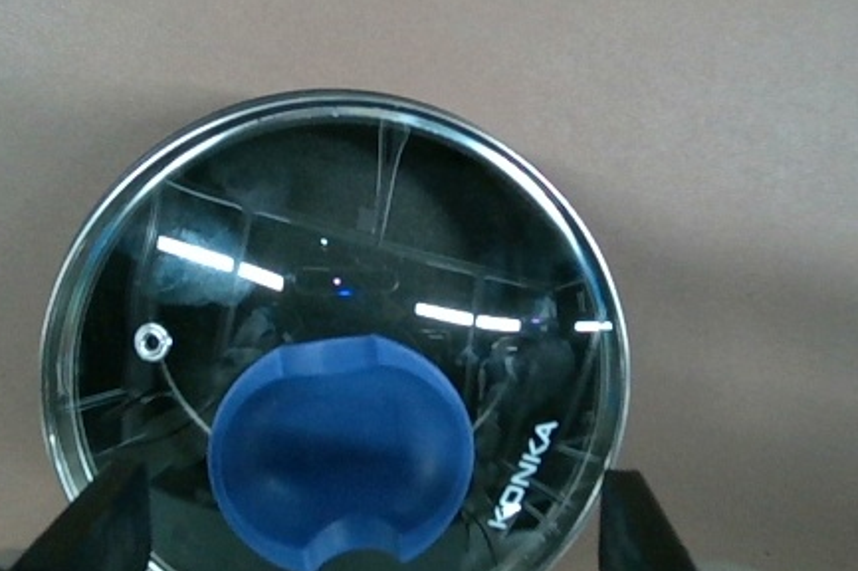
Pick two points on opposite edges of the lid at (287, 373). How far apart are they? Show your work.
Real span ≈ 16.9 cm
Opposite edges: (44, 373), (627, 373)
Span in the image = 627 - 44 = 583 px
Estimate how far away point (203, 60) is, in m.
0.29
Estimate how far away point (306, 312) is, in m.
0.25
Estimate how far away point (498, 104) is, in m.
0.30
